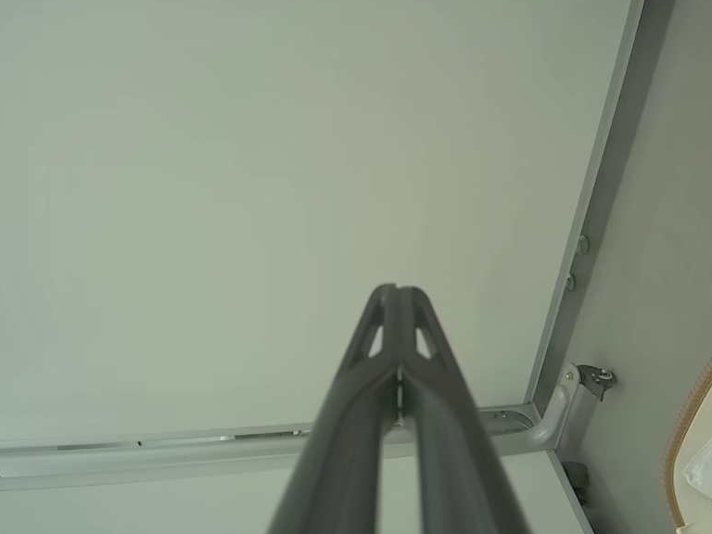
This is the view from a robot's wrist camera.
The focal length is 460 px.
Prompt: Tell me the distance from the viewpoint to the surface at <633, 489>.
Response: 74.6 centimetres

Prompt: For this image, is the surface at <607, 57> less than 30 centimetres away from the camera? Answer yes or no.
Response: No

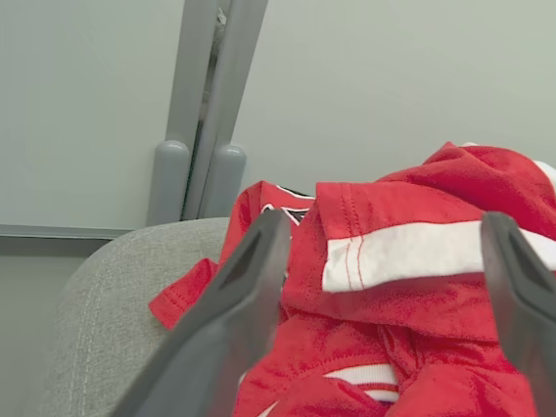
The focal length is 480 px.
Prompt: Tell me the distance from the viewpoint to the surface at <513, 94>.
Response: 66.2 centimetres

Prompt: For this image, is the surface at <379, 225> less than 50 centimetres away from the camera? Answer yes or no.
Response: Yes

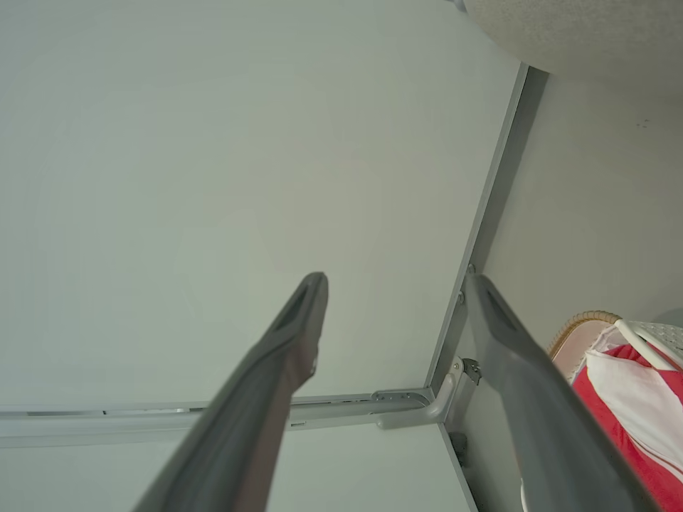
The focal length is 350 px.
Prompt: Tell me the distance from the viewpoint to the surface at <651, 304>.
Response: 42.4 centimetres

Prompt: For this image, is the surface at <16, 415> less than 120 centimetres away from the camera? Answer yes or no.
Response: Yes

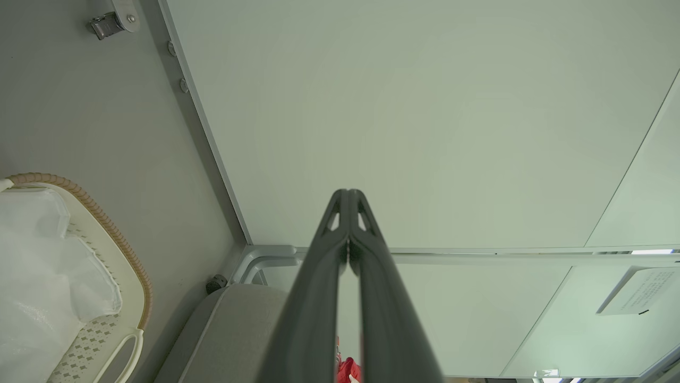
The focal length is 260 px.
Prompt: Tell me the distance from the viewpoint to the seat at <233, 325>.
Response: 62.1 centimetres

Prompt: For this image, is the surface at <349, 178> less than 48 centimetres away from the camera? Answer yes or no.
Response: No

